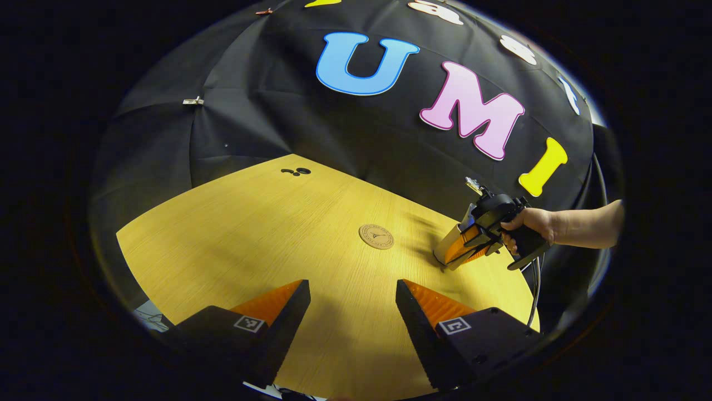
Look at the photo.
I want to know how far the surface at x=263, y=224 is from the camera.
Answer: 314 mm
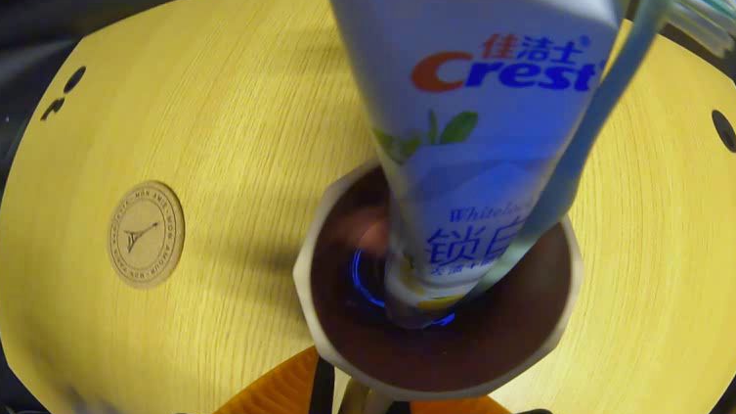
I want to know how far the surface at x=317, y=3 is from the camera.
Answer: 256 mm
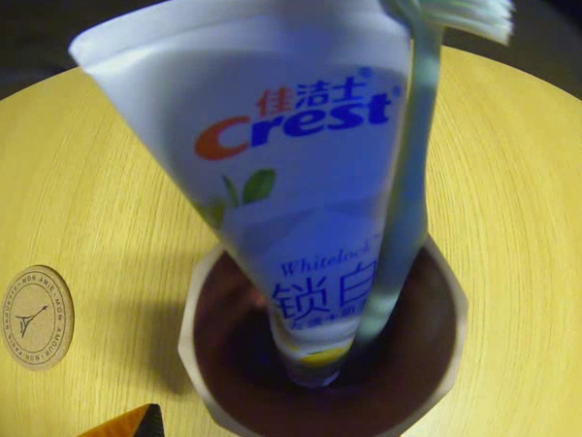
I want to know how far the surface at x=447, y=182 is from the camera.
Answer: 219 mm
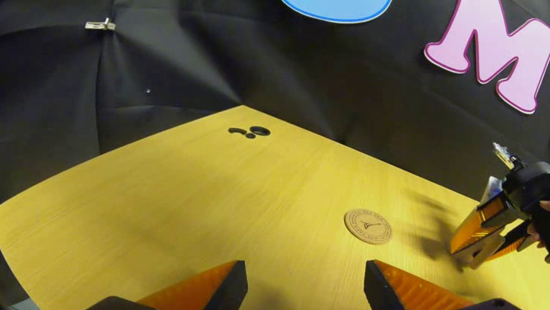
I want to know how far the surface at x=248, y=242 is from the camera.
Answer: 284 mm
